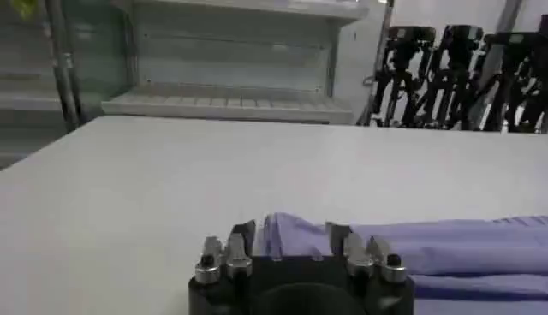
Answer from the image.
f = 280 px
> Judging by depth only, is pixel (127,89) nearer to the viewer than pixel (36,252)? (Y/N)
N.
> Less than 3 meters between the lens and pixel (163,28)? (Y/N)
Y.
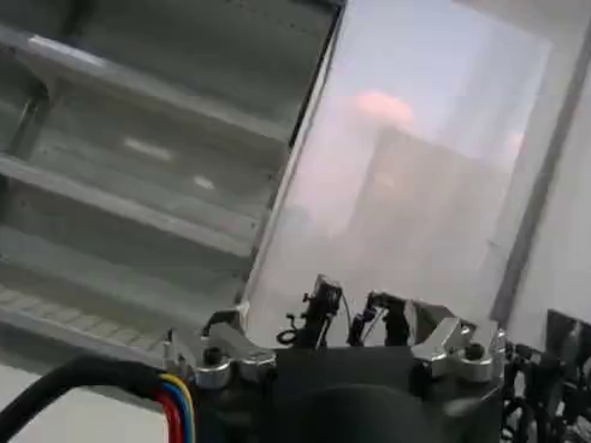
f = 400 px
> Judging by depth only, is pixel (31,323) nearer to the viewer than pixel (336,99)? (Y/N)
Y.
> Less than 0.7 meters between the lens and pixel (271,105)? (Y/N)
N.
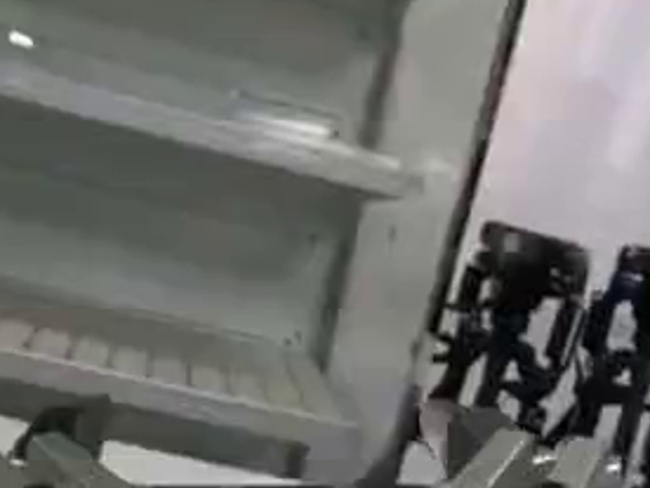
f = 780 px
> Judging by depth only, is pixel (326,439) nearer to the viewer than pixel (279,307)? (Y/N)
Y.
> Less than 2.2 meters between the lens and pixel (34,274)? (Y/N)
Y.
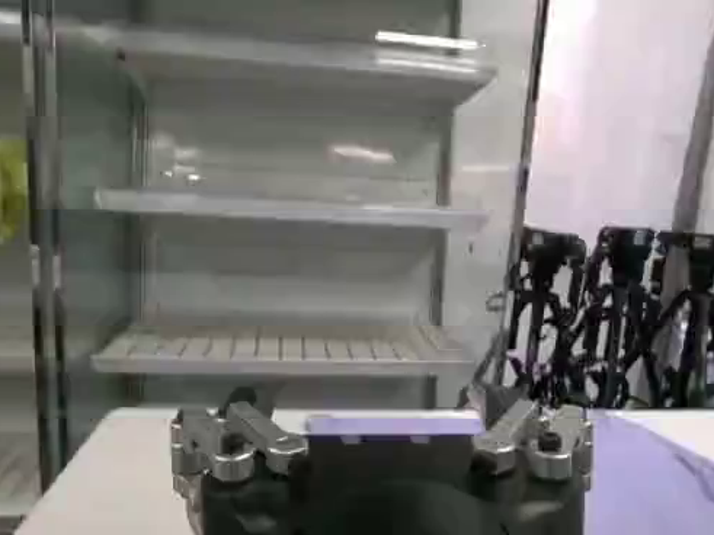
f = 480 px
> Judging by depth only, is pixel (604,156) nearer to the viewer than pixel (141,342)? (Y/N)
N.
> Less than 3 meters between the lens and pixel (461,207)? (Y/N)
Y.
